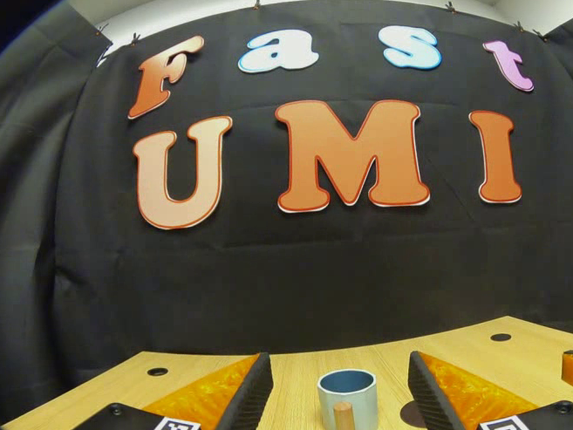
- Depth of the point at (472, 65) from the viewer?
A. 447 mm
B. 669 mm
C. 1001 mm
- B
- The point at (537, 262) closer than 300 mm to the lens?
A. No
B. Yes
- A
- What's the camera's distance to the point at (320, 257)?
A. 671 mm
B. 316 mm
C. 1428 mm
- A
- Say the depth of the point at (344, 154).
A. 681 mm
B. 953 mm
- A
- Which is closest to the camera between the point at (407, 186) and the point at (464, 378)?
A. the point at (407, 186)
B. the point at (464, 378)
- B
